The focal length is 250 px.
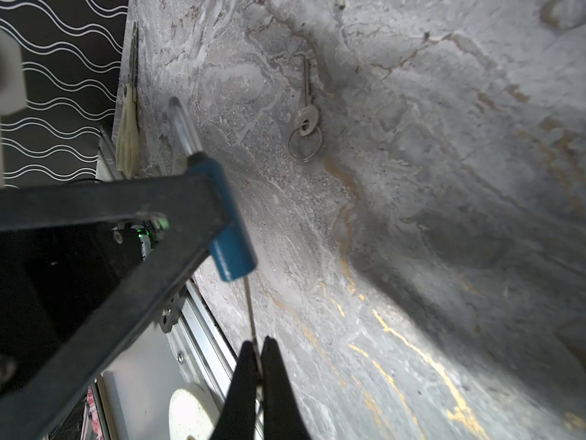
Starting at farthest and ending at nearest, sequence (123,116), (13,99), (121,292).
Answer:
(123,116) > (13,99) > (121,292)

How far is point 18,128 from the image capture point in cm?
34.6

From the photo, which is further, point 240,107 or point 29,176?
point 29,176

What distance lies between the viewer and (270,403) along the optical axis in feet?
0.214

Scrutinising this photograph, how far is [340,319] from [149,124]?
31.0 centimetres

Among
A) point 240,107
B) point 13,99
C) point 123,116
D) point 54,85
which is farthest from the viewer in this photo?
point 54,85

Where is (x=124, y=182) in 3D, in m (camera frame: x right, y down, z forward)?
(-0.045, -0.009, 0.059)

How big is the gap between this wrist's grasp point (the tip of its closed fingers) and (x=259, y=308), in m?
0.096

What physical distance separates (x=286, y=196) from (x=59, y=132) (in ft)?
1.619

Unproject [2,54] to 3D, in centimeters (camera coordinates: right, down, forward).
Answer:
(-11.5, -6.2, 8.1)

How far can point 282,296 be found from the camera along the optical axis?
174 millimetres

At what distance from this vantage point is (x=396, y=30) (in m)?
0.122

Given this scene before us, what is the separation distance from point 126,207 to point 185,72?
0.238 metres

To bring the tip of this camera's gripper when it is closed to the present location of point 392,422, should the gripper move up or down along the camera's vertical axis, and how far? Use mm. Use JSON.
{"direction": "down", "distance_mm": 47}

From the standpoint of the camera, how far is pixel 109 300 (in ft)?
0.187

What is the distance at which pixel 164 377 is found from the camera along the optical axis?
292mm

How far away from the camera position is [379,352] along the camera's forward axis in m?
0.136

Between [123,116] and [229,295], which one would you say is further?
[123,116]

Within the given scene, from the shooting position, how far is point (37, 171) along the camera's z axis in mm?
393

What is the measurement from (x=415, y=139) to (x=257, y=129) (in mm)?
106

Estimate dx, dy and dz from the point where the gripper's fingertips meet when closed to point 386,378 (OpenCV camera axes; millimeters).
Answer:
(61, 27, 40)

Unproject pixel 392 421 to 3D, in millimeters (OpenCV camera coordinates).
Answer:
(49, 95, 134)

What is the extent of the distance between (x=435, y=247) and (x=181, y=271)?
0.353ft

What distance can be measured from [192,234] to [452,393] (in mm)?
128

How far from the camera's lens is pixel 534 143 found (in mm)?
100

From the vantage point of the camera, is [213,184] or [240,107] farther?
[240,107]

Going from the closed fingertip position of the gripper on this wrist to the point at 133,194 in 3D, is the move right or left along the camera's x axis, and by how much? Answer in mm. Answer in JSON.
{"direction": "left", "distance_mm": 27}
